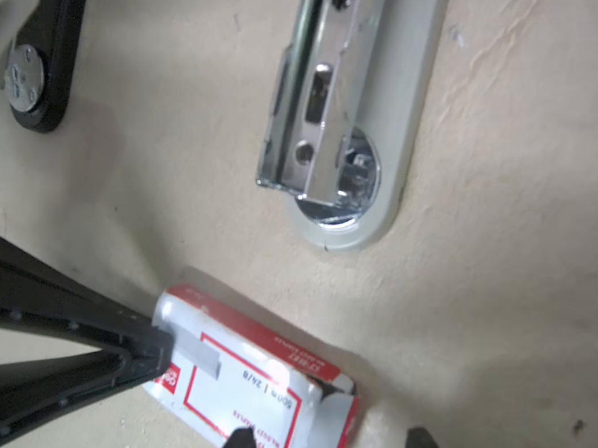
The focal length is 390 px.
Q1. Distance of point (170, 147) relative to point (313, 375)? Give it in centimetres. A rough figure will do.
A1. 10 cm

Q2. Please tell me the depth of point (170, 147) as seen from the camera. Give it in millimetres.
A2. 160 mm

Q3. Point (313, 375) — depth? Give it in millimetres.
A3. 116 mm

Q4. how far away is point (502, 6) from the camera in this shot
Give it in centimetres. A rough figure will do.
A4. 10 cm

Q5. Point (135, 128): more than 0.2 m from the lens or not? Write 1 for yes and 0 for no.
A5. 0

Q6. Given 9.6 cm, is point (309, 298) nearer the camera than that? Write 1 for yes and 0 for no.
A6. 0

